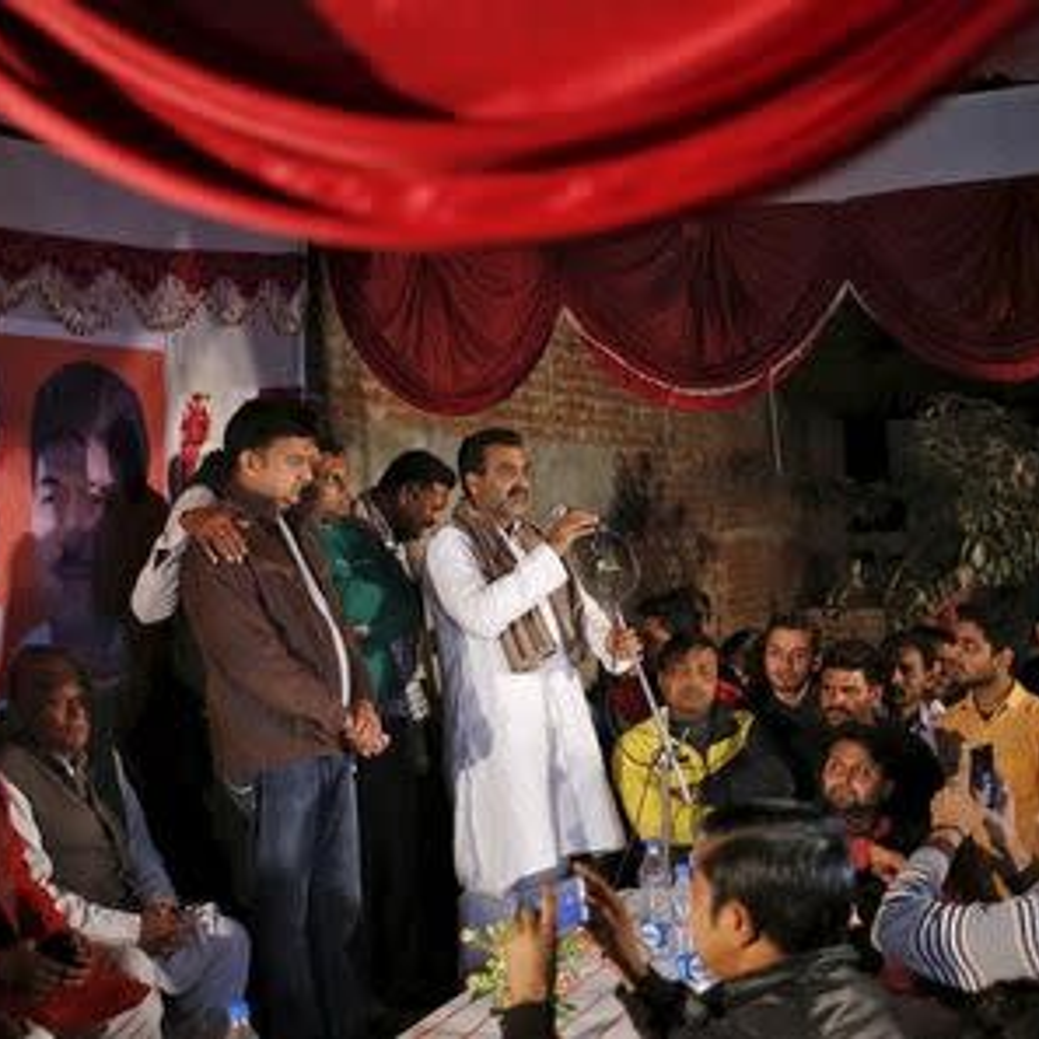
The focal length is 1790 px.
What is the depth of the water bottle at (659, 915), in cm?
368.4
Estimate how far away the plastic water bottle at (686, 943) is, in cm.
353.9
